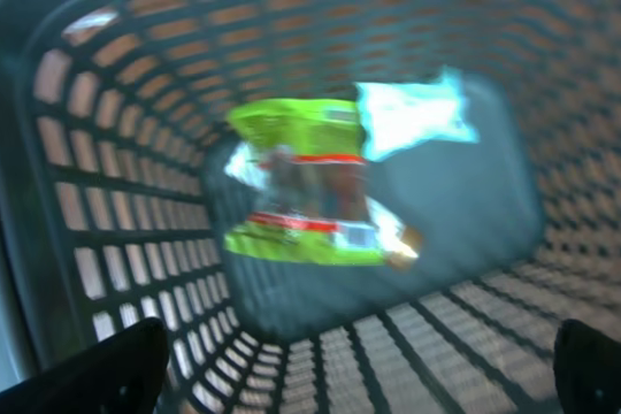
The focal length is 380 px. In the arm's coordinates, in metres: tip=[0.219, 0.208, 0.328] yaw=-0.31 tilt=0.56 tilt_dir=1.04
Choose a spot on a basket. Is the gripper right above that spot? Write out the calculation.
Basket: at (564, 214)
Spot straight below the gripper: (314, 265)
Offset right in the image ≈ 0.260 m
Offset up in the image ≈ 0.057 m
Image right, in the arm's axes = (cos(yaw), sin(yaw)) = (cos(-0.31), sin(-0.31)) = (0.952, -0.305)
Image up, in the arm's axes = (-sin(yaw), cos(yaw)) = (0.305, 0.952)
Move = offset right × image right + offset up × image up = 0.260 × (0.952, -0.305) + 0.057 × (0.305, 0.952) = (0.265, -0.025) m
Target = tip + move = (0.219, 0.208) + (0.265, -0.025) = (0.484, 0.183) m
Length of the move = √(0.265² + (-0.025)²) = 0.266 m
Lined up (within 0.02 m)? 0.266 ≥ 0.02, so no
